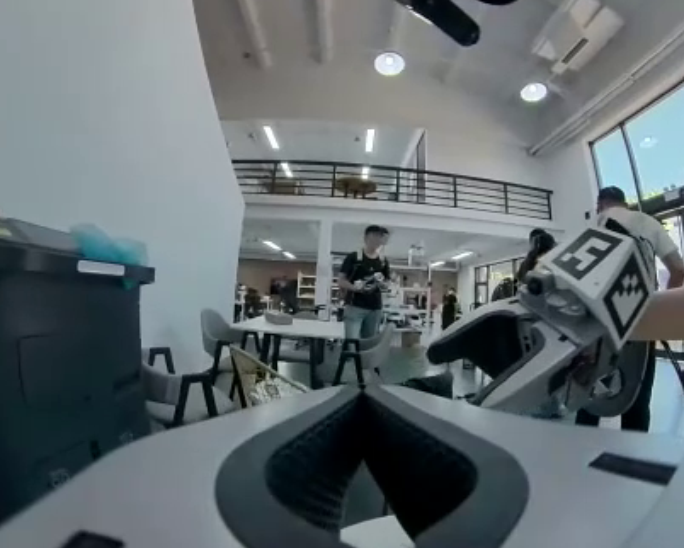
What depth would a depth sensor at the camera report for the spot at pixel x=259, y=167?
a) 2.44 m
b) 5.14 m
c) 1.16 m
b) 5.14 m
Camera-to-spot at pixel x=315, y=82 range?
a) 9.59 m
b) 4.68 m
b) 4.68 m
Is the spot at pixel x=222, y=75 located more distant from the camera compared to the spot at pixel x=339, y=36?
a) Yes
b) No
a) Yes
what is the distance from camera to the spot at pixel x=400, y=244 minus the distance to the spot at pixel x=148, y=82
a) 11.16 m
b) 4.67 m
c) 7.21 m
b) 4.67 m
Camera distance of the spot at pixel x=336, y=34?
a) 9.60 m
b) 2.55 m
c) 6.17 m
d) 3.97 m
d) 3.97 m
